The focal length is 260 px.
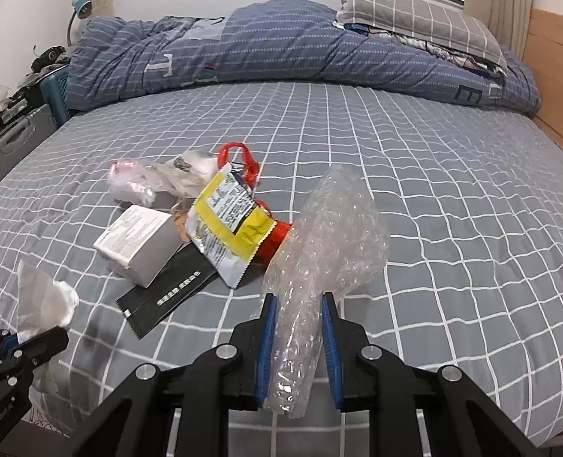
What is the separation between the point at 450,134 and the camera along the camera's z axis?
490 millimetres

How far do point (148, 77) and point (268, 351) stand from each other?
1.033 meters

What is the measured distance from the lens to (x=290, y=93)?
2.241 feet

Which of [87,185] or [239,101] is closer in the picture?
[87,185]

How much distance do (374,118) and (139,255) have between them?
54.4 centimetres

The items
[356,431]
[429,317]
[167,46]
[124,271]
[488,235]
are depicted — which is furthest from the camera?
[167,46]

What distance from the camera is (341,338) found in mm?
82

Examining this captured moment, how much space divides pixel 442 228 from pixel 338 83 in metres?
0.692

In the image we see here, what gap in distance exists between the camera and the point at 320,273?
0.383ft

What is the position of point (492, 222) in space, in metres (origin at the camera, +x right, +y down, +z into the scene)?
(0.284, -0.011, 0.275)

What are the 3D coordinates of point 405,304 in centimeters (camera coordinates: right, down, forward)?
(10.8, 6.6, 20.7)

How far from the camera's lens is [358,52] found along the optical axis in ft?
2.175

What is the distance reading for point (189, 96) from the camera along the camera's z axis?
0.742 meters

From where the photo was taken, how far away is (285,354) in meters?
0.097

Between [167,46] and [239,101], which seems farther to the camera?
[167,46]

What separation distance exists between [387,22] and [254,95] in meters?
0.551

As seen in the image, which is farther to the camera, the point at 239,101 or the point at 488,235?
the point at 239,101

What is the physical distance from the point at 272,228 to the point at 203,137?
1.144 ft

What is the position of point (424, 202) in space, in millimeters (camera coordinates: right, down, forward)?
(186, -36, 309)

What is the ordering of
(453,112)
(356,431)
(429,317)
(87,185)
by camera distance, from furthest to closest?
(453,112)
(87,185)
(429,317)
(356,431)

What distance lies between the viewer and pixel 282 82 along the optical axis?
0.771 meters

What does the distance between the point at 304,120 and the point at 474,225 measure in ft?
1.268

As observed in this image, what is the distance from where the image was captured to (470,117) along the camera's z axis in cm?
62.1
